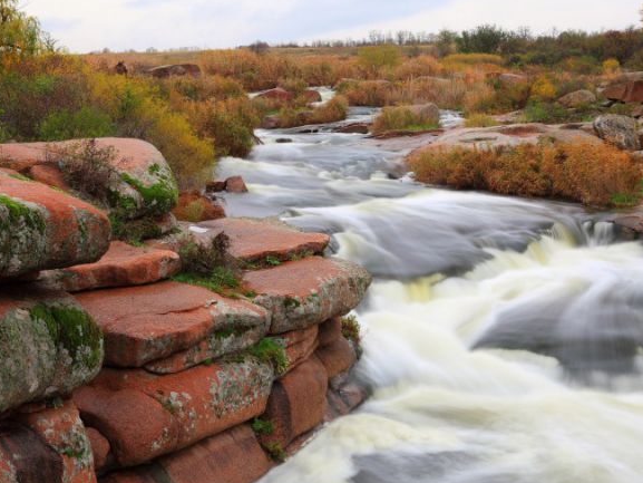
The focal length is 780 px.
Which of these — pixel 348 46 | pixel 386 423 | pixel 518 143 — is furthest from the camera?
pixel 348 46

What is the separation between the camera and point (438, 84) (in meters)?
30.6

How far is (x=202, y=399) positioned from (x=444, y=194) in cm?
1062

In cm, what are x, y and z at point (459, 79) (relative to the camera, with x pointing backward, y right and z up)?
(-3153, 550, 645)

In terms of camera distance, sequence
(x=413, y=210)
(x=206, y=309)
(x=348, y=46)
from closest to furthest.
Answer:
(x=206, y=309) → (x=413, y=210) → (x=348, y=46)

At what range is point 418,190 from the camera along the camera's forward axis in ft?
53.9

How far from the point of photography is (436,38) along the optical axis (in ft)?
200

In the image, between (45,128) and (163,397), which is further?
(45,128)

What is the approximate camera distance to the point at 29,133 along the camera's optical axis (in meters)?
11.5

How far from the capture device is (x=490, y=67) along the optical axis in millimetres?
37687

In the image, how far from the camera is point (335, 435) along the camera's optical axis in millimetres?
7483

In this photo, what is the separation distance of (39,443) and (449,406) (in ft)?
14.9

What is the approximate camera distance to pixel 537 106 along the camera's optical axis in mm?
23961

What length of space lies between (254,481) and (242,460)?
204 millimetres

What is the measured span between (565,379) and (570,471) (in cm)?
214

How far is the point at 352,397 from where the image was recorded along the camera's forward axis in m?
8.12

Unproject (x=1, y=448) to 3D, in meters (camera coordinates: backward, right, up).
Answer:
(-4.81, -2.01, -1.30)

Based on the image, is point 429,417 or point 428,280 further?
point 428,280

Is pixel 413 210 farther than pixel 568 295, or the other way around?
pixel 413 210

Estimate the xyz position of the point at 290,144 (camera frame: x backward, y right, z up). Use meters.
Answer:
(-21.13, -0.85, 2.63)

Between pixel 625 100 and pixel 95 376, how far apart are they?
22508 mm

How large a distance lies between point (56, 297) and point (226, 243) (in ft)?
8.66

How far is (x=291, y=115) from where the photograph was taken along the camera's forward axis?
85.5ft
